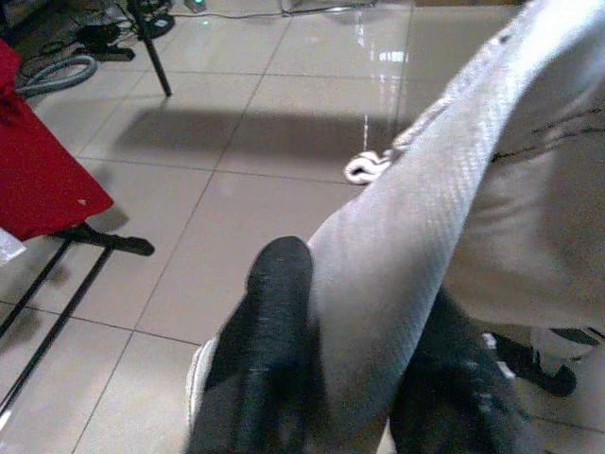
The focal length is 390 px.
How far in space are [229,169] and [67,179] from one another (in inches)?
17.59

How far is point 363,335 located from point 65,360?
1043 millimetres

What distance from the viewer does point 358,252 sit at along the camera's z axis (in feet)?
0.231

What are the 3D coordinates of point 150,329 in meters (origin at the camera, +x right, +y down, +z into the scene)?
(-0.367, 0.237, 0.912)

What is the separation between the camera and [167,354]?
34.31 inches

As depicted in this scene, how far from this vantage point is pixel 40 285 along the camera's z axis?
3.345ft

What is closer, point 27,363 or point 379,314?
point 379,314

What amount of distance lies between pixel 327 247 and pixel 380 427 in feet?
0.119

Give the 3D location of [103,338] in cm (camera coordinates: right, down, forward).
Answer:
(-47.6, 25.6, 90.6)

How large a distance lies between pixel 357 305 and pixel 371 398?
1.5 cm

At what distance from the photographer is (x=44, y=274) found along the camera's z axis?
102.8 centimetres

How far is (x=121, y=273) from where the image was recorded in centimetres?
101.0

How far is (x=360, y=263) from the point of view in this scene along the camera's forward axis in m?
0.068

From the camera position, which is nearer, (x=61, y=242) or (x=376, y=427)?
(x=376, y=427)

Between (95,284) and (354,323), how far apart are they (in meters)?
1.097

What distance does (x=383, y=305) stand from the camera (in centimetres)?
6.0

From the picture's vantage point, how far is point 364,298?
0.063 m

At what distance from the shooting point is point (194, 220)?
42.62 inches

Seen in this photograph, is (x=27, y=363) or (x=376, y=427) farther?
(x=27, y=363)

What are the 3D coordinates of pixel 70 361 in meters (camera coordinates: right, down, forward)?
(-0.543, 0.305, 0.888)
